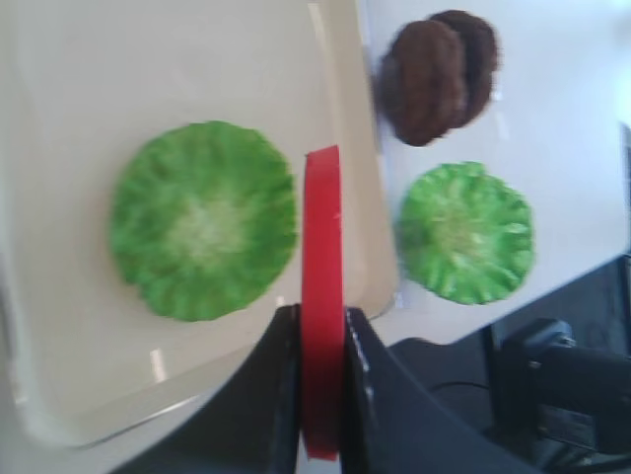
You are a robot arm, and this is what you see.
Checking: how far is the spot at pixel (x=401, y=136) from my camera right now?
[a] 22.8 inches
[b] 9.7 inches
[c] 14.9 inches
[c] 14.9 inches
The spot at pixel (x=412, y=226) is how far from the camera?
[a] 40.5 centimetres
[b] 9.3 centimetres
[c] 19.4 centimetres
[a] 40.5 centimetres
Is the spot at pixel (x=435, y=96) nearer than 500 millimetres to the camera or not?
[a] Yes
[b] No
[a] Yes
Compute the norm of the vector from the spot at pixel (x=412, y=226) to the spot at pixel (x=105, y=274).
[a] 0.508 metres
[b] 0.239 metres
[b] 0.239 metres
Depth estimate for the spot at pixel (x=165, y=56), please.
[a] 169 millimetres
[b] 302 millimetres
[b] 302 millimetres
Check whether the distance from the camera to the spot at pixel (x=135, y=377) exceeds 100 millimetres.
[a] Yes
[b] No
[a] Yes
